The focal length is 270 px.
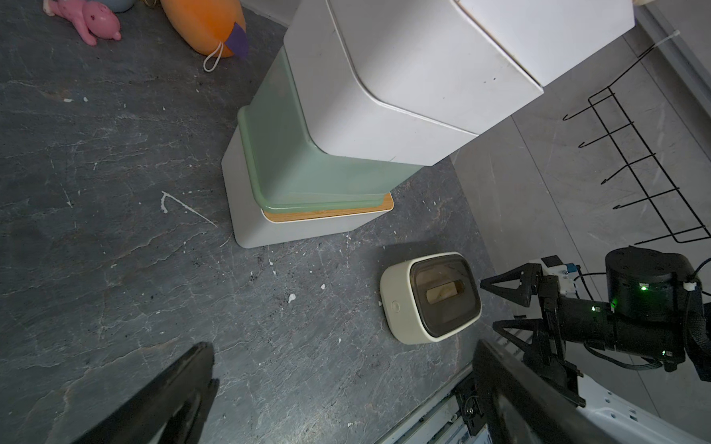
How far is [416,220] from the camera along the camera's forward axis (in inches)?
23.77

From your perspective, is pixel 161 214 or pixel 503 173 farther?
pixel 503 173

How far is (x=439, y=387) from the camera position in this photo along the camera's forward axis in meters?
0.475

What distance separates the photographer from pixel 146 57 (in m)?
0.332

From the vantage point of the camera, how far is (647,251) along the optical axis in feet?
1.080

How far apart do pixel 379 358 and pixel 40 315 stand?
0.375m

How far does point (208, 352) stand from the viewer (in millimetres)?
95

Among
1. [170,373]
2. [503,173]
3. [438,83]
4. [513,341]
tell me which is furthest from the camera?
[503,173]

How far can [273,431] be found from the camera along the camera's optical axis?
29.5cm

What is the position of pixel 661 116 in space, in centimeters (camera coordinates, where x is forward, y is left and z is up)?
(57.4, -63.9, 20.8)

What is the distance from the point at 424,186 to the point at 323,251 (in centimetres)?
36.1

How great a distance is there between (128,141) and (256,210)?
0.576 feet

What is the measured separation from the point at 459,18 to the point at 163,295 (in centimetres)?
32.8

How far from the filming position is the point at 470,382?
51.2 cm

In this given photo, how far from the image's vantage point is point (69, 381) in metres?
0.214

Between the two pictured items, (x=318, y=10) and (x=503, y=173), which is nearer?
(x=318, y=10)

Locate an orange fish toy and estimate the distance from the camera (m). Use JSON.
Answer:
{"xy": [201, 16], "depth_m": 0.324}

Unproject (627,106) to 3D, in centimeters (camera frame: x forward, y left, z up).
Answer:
(60.9, -60.6, 24.2)
